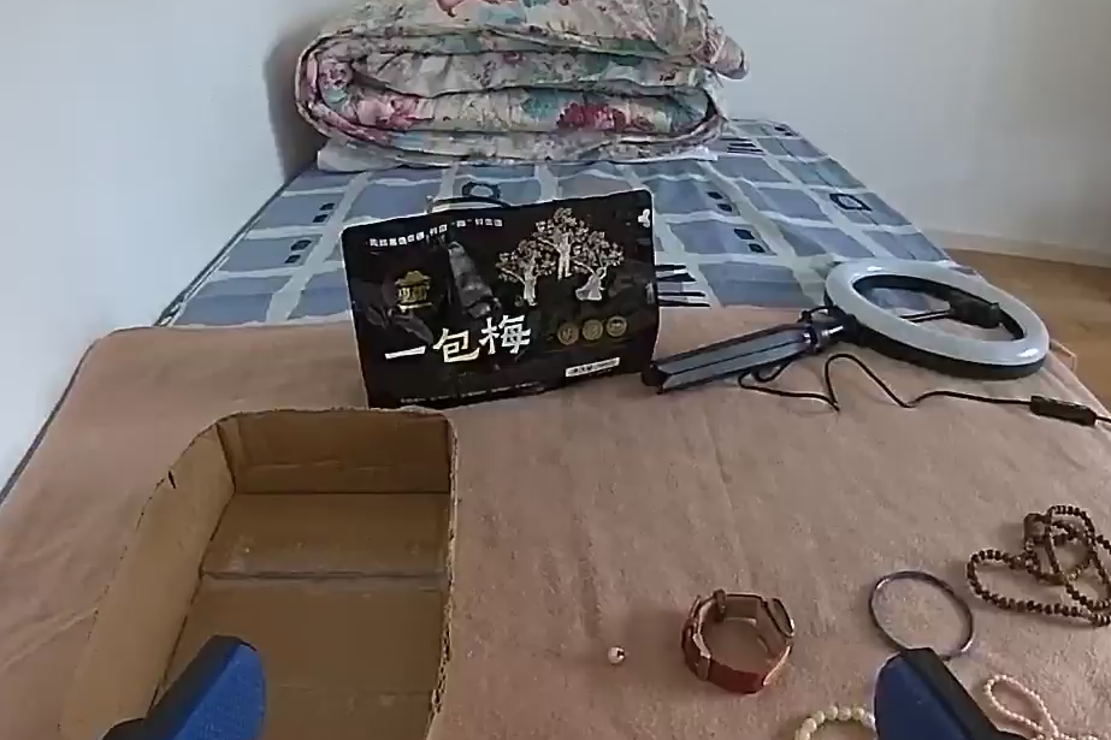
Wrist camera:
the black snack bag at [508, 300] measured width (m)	0.144
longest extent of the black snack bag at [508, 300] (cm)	23.2
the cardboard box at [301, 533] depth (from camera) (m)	0.443
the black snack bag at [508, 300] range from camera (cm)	54.9
